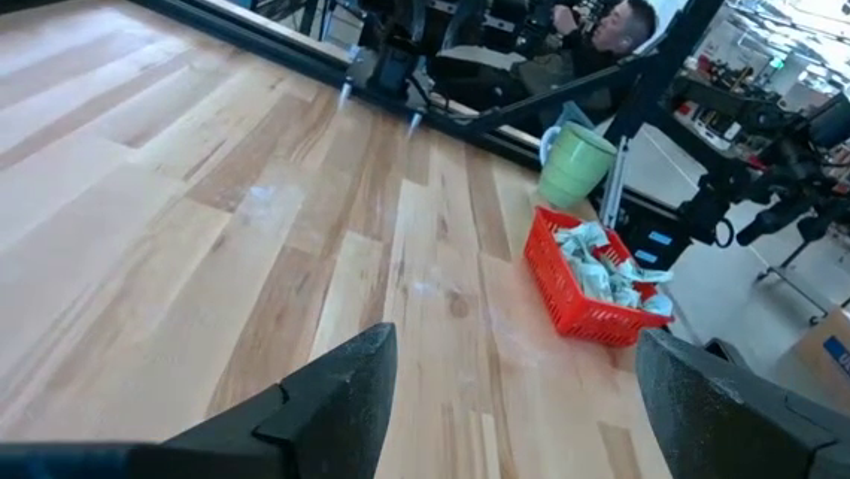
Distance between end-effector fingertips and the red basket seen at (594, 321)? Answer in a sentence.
The gap between the jaw tips and the red basket seen at (594, 321) is about 34.8 centimeters.

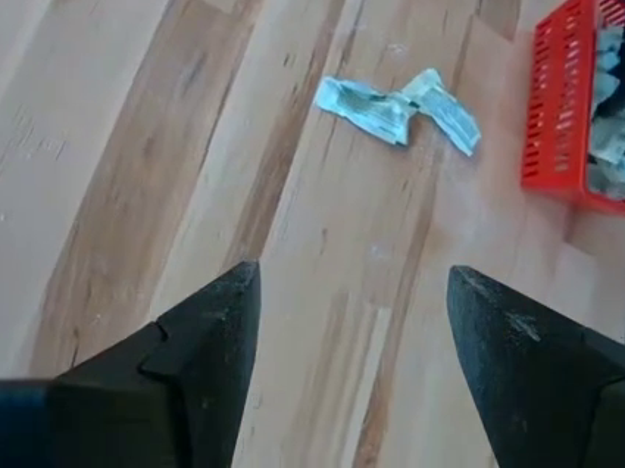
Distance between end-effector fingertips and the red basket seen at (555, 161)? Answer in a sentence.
The gap between the jaw tips and the red basket seen at (555, 161) is about 24.6 centimeters.

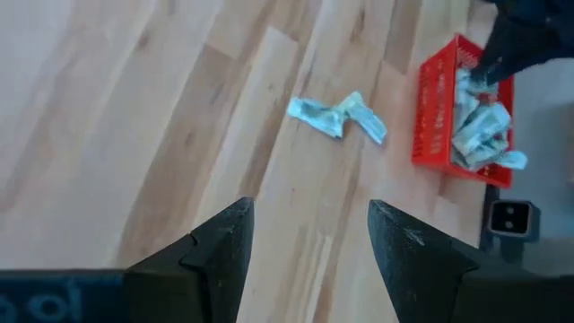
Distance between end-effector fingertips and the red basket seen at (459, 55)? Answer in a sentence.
The gap between the jaw tips and the red basket seen at (459, 55) is about 32.8 centimeters.

